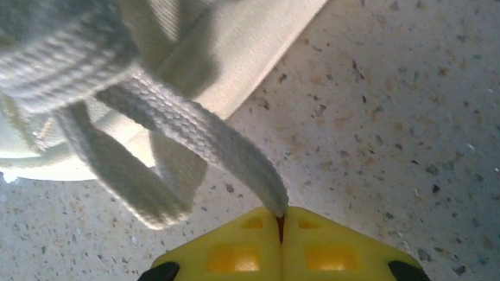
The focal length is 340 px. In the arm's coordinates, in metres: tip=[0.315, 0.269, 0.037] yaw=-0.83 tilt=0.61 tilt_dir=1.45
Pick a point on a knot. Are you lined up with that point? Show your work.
Knot: pixel (72, 48)
Where the gripper would land, going straight down: (313, 198)
Error right in the image ≈ -0.016 m
Error up in the image ≈ 0.045 m
Image right, in the arm's axes = (cos(yaw), sin(yaw)) = (cos(-0.83), sin(-0.83)) = (0.675, -0.738)
Image up, in the arm's axes = (-sin(yaw), cos(yaw)) = (0.738, 0.675)
Move = error right × image right + error up × image up = -0.016 × (0.675, -0.738) + 0.045 × (0.738, 0.675) = (0.022, 0.042) m
New position = tip + move = (0.315, 0.269) + (0.022, 0.042) = (0.337, 0.311) m
Length of the move = √(0.022² + 0.042²) = 0.047 m
Lined up (within 0.02 m)? 0.047 ≥ 0.02, so no
